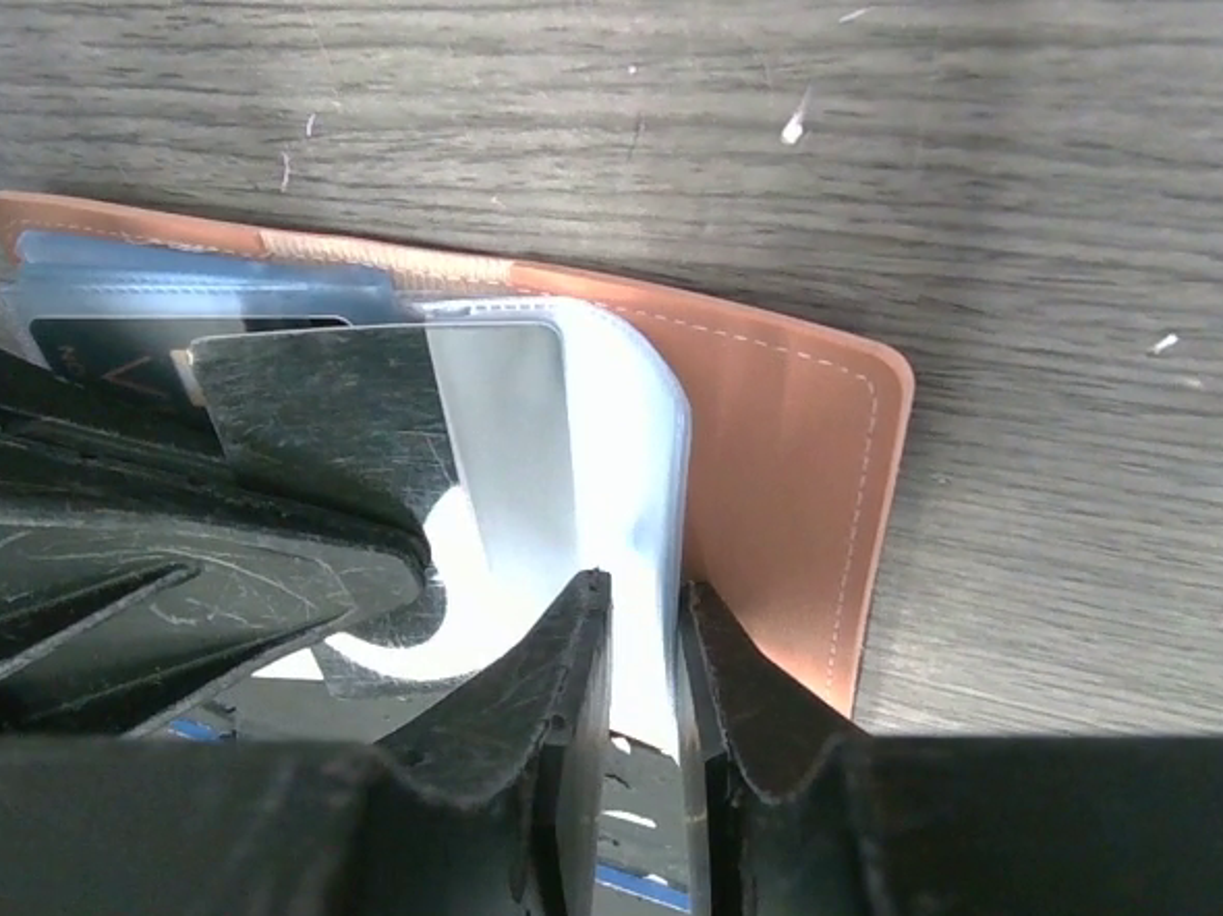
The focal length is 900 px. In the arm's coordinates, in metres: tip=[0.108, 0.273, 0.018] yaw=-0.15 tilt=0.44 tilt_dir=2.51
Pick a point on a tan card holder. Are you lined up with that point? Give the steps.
Tan card holder: at (799, 388)
Going straight down, the gripper lands at: (656, 577)
Offset right in the picture ≈ 0.020 m
Offset up in the picture ≈ 0.040 m
Picture right, in the arm's axes = (cos(yaw), sin(yaw)) = (cos(-0.15), sin(-0.15)) = (0.989, -0.149)
Picture up, in the arm's axes = (-sin(yaw), cos(yaw)) = (0.149, 0.989)
Move = offset right × picture right + offset up × picture up = 0.020 × (0.989, -0.149) + 0.040 × (0.149, 0.989) = (0.026, 0.037) m
Target = tip + move = (0.108, 0.273) + (0.026, 0.037) = (0.134, 0.310) m
Length of the move = √(0.026² + 0.037²) = 0.045 m
Lined up (within 0.02 m)? 0.045 ≥ 0.02, so no
